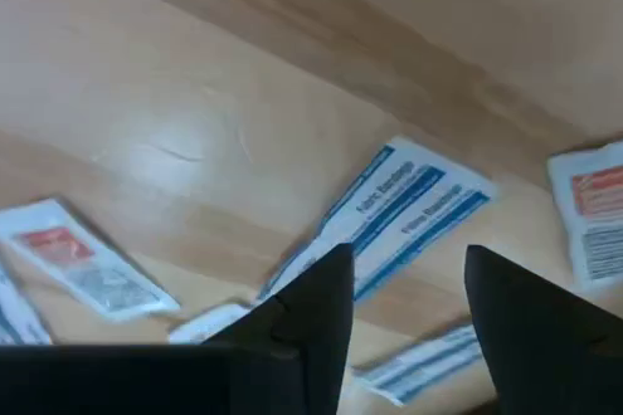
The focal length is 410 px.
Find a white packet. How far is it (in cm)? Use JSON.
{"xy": [37, 228], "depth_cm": 12.6}
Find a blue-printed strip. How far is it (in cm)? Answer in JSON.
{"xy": [476, 200], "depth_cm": 10.9}
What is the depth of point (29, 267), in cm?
14.2
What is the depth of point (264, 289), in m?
0.15
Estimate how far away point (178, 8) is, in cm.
7.6
